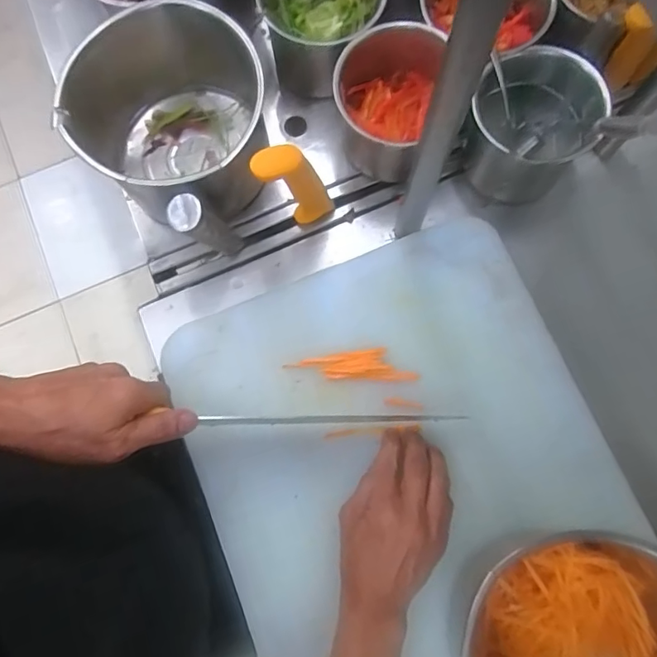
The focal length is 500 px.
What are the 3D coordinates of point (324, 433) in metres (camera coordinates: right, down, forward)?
(-0.003, 0.094, 0.453)

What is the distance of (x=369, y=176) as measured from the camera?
532mm

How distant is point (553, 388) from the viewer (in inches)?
18.19

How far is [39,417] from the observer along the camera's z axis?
0.333 m

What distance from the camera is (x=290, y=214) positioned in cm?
53.2

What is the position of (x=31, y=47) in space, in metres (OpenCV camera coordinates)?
(-0.847, -0.802, 1.440)

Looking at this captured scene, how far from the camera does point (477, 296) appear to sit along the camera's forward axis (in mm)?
477

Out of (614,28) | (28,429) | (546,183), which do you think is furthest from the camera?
(546,183)

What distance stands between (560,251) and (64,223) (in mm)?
1250

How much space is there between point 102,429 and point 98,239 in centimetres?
112.4

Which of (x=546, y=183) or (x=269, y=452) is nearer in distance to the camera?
(x=269, y=452)

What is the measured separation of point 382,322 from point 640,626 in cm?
31.5

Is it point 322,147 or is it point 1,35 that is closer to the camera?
point 322,147

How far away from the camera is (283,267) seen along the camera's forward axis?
52.0cm

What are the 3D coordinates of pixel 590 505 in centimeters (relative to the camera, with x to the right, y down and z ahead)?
(22.2, 15.0, 42.7)

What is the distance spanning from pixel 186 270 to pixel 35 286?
1053 mm

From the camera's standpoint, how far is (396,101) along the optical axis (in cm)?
51.0

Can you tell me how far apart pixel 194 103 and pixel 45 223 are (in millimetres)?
1020

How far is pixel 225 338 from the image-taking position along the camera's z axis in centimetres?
47.2

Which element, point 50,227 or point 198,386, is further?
point 50,227

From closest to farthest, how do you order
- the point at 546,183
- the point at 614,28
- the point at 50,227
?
1. the point at 614,28
2. the point at 546,183
3. the point at 50,227

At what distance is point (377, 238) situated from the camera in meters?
0.523

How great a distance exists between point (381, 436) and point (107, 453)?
0.225 meters
